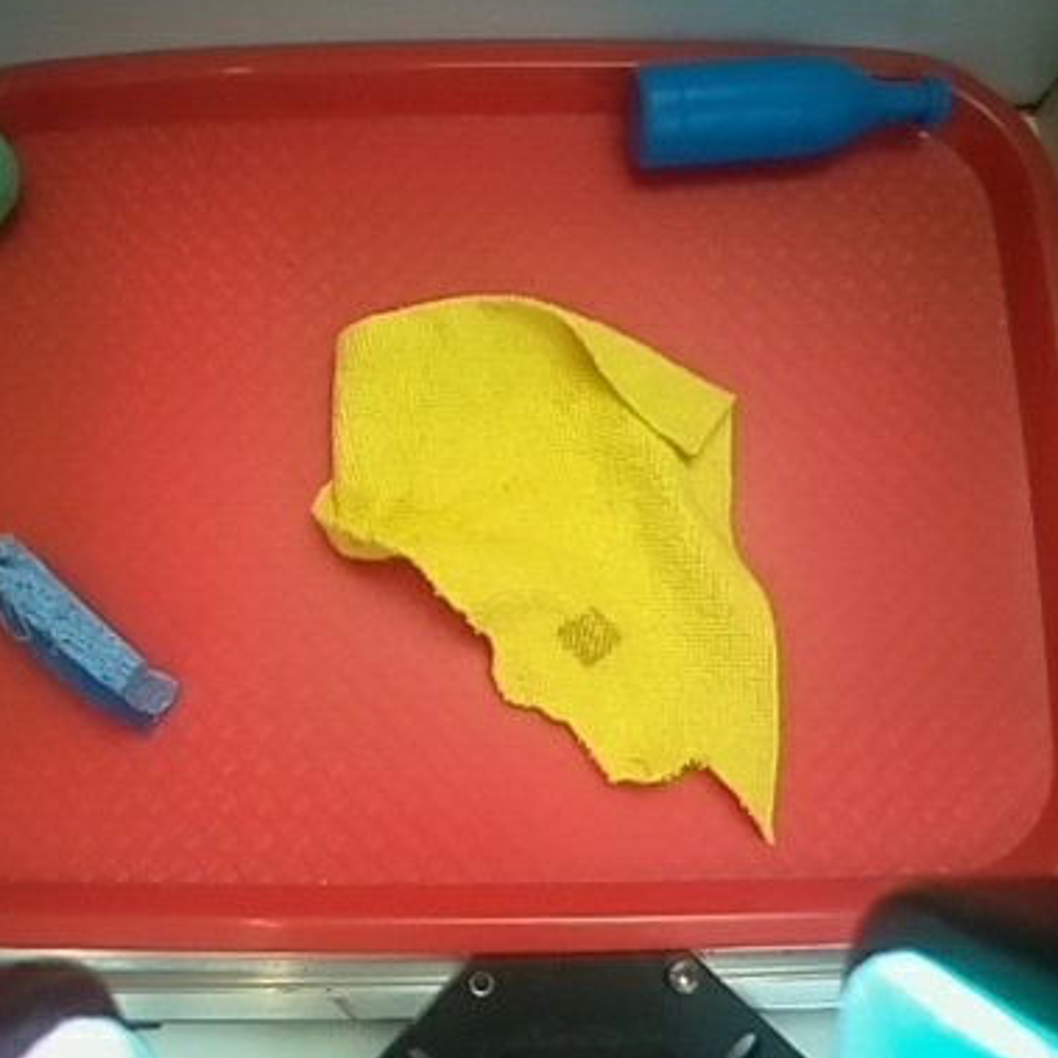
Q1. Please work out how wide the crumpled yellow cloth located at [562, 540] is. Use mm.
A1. 115 millimeters

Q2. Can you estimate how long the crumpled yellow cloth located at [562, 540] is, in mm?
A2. 170 millimeters

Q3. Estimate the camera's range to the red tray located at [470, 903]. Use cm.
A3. 27.4 centimeters

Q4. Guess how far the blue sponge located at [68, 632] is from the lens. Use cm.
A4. 26.4 centimeters

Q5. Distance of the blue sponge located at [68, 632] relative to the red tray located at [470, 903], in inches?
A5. 5.6 inches

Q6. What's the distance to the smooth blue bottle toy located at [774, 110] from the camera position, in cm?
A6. 29.4 centimeters

